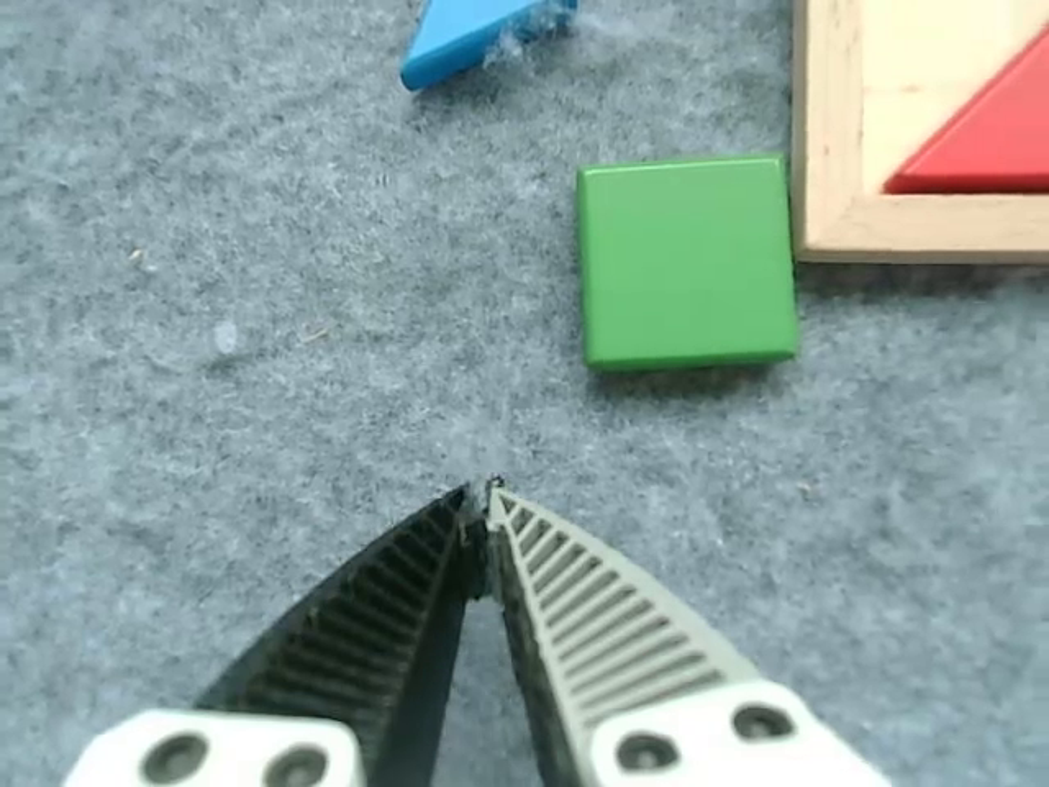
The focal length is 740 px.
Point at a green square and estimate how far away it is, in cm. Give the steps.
Pixel: (689, 258)
Opposite edges: (580, 271), (793, 256)
Size in pixels = √((793 − 580)² + (271 − 256)²) = 214 px
Actual size ≈ 3.6 cm
Depth = focal length × actual size ÷ size in pixels = 740 × 3.6 ÷ 214 = 12.4 cm
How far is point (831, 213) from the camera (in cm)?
12.4
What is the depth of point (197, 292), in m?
0.141
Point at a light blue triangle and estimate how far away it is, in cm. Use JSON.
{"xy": [472, 31], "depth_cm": 13.1}
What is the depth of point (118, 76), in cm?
14.5
